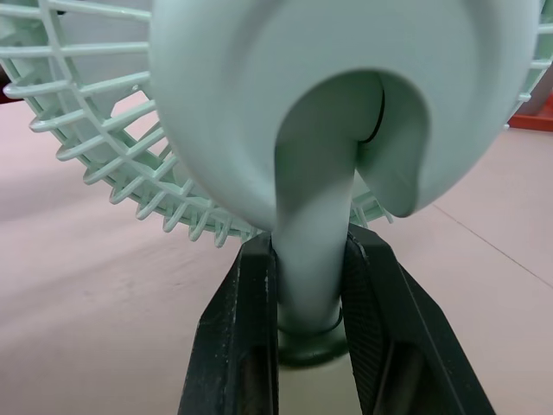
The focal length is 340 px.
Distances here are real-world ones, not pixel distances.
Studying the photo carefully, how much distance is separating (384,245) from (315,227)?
1.6cm

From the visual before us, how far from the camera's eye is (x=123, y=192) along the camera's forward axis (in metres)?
0.084

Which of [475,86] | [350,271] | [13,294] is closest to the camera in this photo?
[475,86]

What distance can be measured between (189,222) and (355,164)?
5.0 cm

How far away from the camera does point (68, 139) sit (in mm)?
75

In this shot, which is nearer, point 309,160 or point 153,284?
point 309,160

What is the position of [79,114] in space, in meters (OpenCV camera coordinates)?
(-0.042, -0.020, 0.071)

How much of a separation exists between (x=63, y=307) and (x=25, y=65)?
20.1 cm

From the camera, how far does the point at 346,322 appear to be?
7.7 centimetres

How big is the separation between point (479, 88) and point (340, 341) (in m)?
0.066

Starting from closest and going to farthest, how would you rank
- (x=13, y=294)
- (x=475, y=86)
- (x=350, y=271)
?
1. (x=475, y=86)
2. (x=350, y=271)
3. (x=13, y=294)

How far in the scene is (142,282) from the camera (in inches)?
9.30

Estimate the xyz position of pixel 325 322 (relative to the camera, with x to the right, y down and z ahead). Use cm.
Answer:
(1.2, 2.9, 8.6)

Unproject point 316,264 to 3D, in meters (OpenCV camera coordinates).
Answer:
(0.009, 0.012, 0.076)

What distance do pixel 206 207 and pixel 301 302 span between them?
35 millimetres

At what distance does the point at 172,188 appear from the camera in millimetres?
86

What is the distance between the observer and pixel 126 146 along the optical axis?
79 millimetres

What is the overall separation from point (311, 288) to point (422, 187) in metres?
0.035

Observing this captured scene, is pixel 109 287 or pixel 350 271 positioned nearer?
pixel 350 271

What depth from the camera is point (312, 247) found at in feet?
0.240

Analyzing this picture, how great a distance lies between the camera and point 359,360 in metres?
0.069

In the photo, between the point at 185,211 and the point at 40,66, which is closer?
the point at 40,66

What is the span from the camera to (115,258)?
0.254 meters
